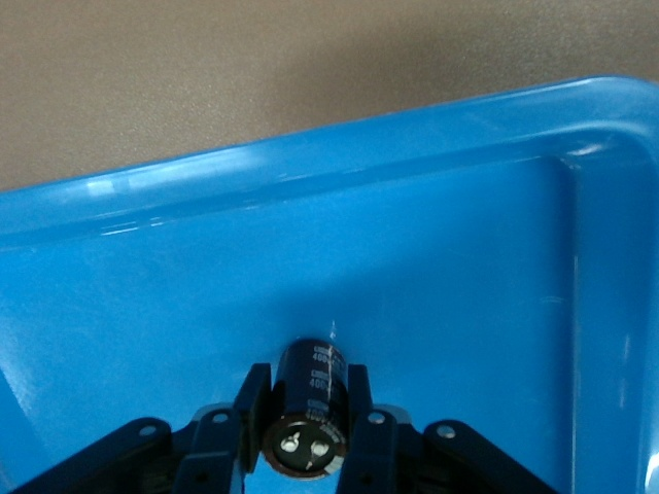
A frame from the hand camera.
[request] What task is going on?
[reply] Gripping a capacitor
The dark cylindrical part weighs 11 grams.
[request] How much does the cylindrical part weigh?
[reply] 11 grams
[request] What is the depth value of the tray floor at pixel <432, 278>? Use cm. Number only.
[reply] 16.3
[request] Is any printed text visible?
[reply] Yes, pale text
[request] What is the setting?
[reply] A blue plastic tray
